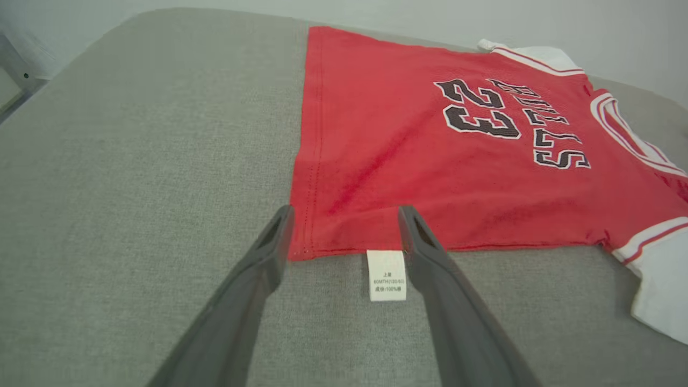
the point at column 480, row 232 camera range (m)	0.19
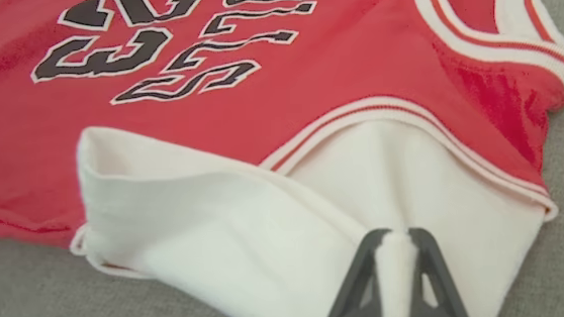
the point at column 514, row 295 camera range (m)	0.13
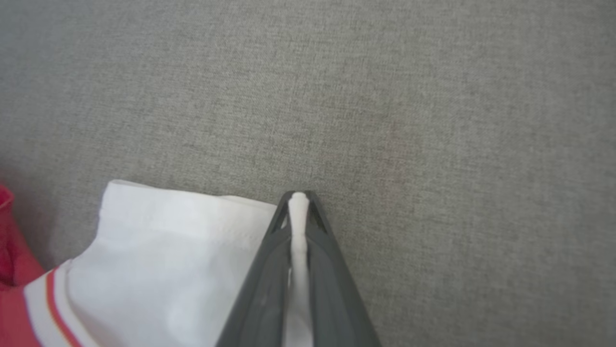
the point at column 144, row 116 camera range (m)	0.11
